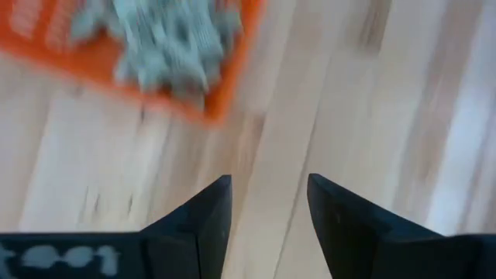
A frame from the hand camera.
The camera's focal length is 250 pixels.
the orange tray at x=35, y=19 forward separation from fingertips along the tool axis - 9.2 centimeters
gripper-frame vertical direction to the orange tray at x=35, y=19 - Up
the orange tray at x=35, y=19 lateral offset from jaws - Left by 15.8 centimeters
